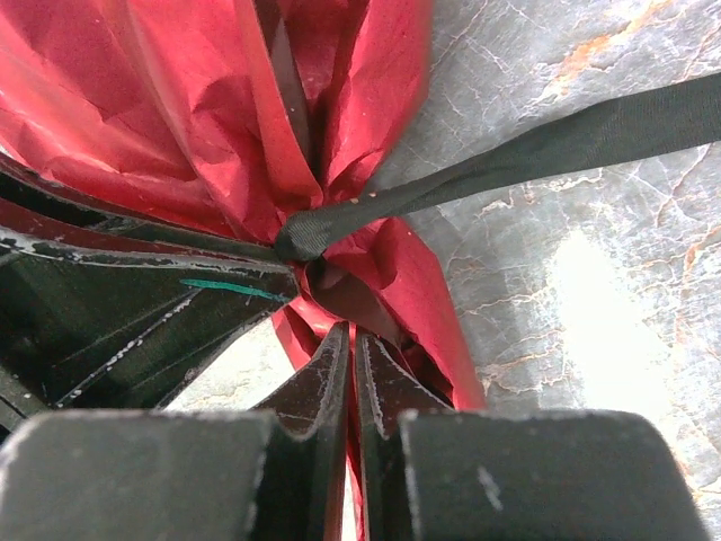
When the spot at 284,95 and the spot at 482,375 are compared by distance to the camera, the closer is the spot at 284,95.
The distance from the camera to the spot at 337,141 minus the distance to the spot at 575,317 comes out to -3.1 cm.
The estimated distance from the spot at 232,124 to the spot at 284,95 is 2.6 cm.
